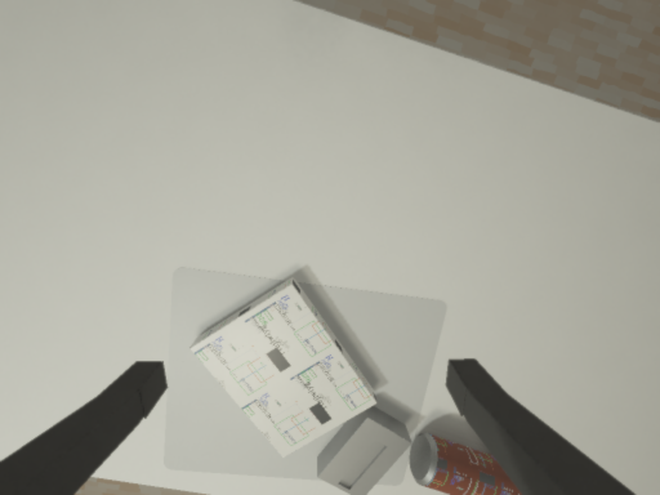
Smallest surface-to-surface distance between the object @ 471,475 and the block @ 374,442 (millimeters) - 18 mm
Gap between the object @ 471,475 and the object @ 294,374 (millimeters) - 78 mm
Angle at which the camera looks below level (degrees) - 76 deg
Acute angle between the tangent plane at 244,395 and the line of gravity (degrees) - 90 deg
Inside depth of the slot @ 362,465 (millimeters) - 4 mm
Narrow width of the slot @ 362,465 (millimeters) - 17 mm
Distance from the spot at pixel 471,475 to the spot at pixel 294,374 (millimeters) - 227 mm
